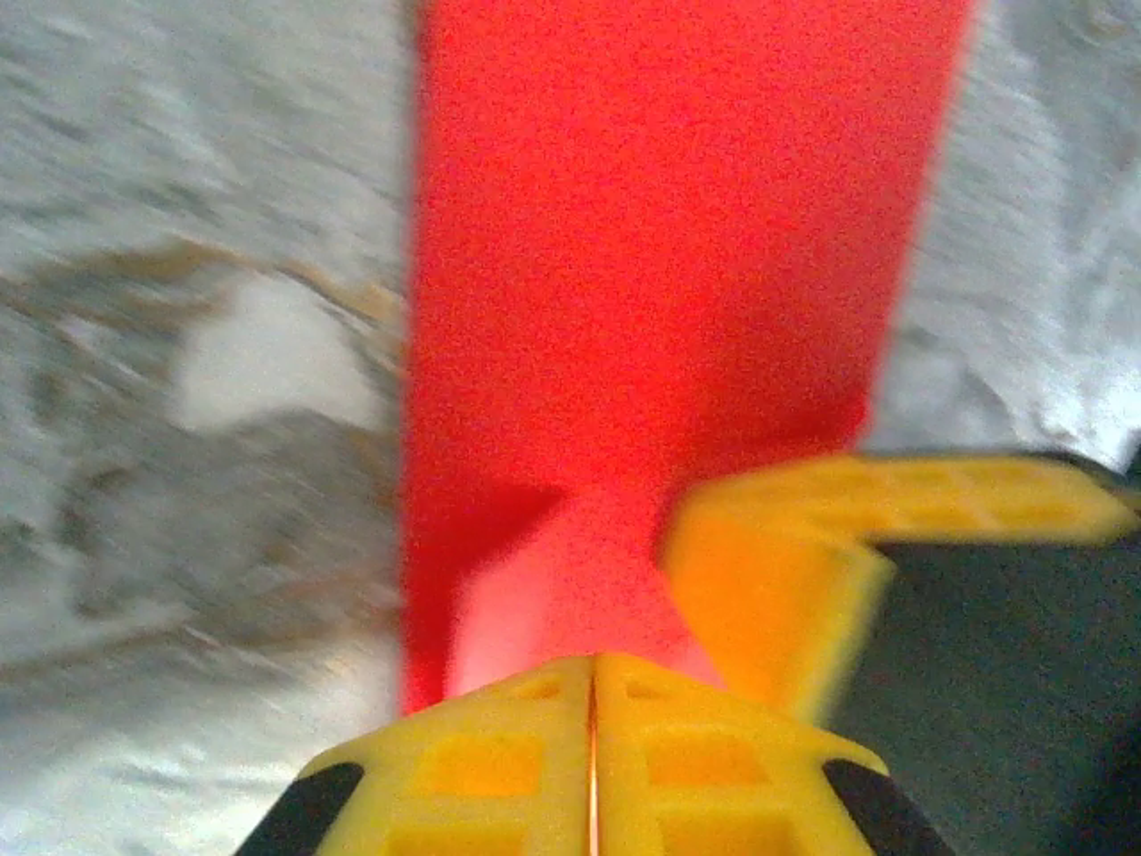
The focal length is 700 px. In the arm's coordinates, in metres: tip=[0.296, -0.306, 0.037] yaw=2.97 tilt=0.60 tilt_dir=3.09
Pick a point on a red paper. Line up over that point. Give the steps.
Red paper: at (660, 250)
Going straight down, the gripper lands at: (512, 612)
Gap right in the image ≈ 0.025 m
Gap up in the image ≈ 0.054 m
Image right, in the arm's axes = (cos(yaw), sin(yaw)) = (cos(2.97), sin(2.97)) = (-0.985, 0.171)
Image up, in the arm's axes = (-sin(yaw), cos(yaw)) = (-0.171, -0.985)
Move = gap right × image right + gap up × image up = 0.025 × (-0.985, 0.171) + 0.054 × (-0.171, -0.985) = (-0.034, -0.049) m
Target = tip + move = (0.296, -0.306) + (-0.034, -0.049) = (0.262, -0.355) m
Length of the move = √((-0.034)² + (-0.049)²) = 0.060 m
Lined up to begin with (within 0.02 m)? 0.060 ≥ 0.02, so no
